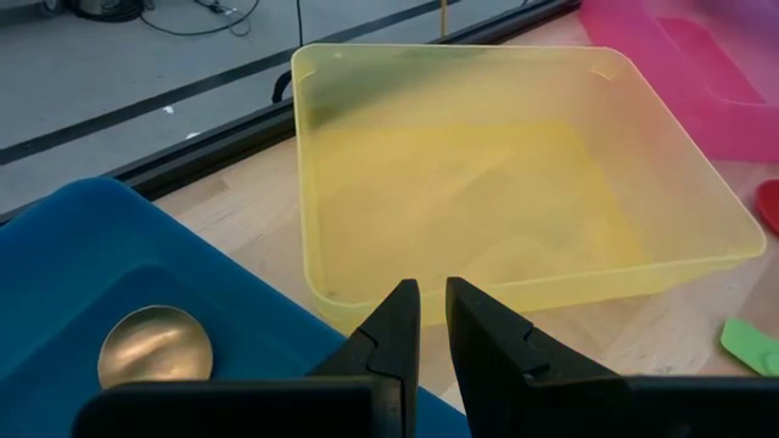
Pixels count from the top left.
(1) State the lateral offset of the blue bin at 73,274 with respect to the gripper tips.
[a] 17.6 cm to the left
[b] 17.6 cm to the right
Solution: a
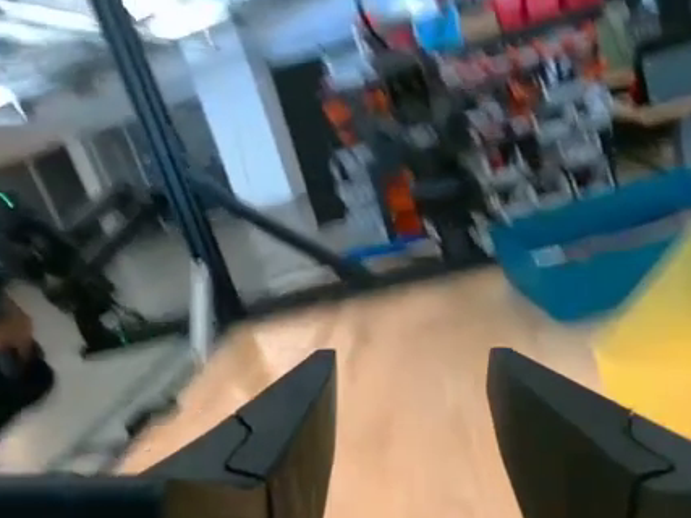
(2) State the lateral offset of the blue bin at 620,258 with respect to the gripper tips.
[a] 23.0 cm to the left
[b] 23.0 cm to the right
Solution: b
